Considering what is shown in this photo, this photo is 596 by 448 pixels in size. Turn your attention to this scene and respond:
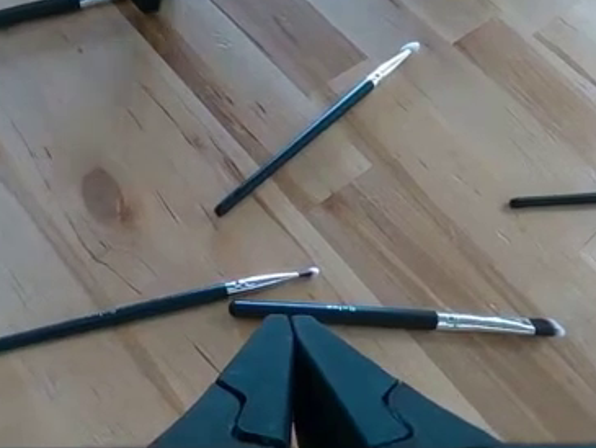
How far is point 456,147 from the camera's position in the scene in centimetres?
26.5

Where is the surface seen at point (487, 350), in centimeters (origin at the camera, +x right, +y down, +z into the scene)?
(7.6, 5.1, 22.1)

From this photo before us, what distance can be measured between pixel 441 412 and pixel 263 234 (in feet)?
0.54

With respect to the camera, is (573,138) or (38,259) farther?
(573,138)

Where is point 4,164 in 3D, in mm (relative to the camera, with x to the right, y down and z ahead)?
(-130, -27, 225)

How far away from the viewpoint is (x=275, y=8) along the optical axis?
0.29 metres

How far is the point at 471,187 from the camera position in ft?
0.84

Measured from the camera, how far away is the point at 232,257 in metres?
0.22

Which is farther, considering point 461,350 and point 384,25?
point 384,25

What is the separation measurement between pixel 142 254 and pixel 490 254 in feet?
0.49

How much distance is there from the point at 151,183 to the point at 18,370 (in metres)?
0.09

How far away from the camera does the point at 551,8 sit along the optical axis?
31.9 cm

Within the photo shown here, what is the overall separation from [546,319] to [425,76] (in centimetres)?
13.3

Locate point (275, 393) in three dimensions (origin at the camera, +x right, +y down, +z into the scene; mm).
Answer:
(-3, 23, 71)

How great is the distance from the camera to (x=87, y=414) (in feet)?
0.61

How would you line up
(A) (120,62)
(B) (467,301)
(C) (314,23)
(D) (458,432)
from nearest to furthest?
(D) (458,432)
(B) (467,301)
(A) (120,62)
(C) (314,23)

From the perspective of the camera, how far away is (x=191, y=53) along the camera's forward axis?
268 mm

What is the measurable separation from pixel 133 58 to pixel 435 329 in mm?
191

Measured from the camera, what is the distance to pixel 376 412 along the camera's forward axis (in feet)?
0.22

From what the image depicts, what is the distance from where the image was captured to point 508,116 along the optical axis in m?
0.28

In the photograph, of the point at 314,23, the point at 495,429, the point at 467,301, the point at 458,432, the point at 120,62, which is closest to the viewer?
the point at 458,432

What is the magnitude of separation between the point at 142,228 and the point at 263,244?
0.05m

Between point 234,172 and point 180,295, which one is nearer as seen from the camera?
point 180,295
